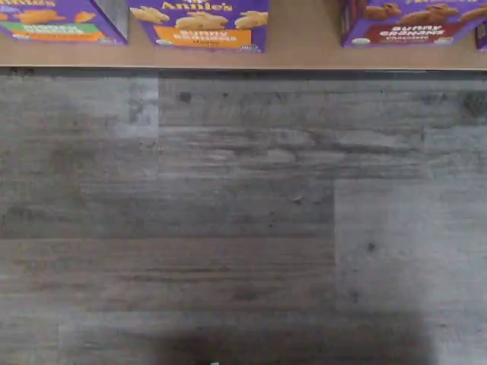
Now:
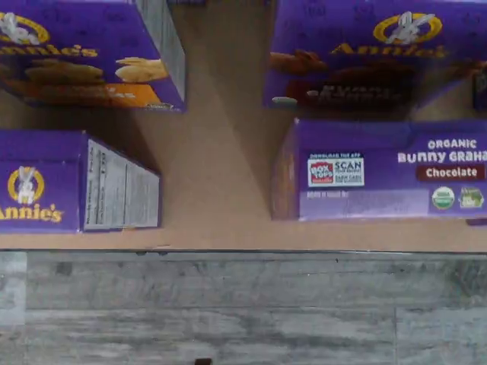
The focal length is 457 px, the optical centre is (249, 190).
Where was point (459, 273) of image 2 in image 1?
[469, 100]
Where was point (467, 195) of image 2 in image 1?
out of view
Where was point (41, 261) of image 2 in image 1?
[169, 91]
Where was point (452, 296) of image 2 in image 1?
[464, 117]
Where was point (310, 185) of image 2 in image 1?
out of view
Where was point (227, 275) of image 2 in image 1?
[301, 103]
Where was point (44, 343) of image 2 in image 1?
[172, 149]
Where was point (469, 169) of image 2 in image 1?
out of view
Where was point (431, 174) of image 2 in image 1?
out of view
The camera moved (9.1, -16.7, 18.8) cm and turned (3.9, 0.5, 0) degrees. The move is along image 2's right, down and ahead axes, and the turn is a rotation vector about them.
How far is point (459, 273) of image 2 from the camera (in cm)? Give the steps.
In image 1: (469, 100)
Lens distortion: small
With the camera's turn undone = (469, 100) rotated by (-3.9, -0.5, 0) degrees = (462, 132)
Parallax in y = 132 - 273 = -141 px
Pixels from centre = 132 - 190 = -58 px
Depth = (focal length · move down - pixels from centre · move ahead) / parallax = (457 · (-16.7) - (-58) · 18.8) / (-141) = (-7631.9 - (-1090.4)) / (-141) = -6541.5 / (-141) = 46.4 cm
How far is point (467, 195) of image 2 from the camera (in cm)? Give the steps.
In image 1: out of view, so can't triangulate
Depth ≈ 20.3 cm
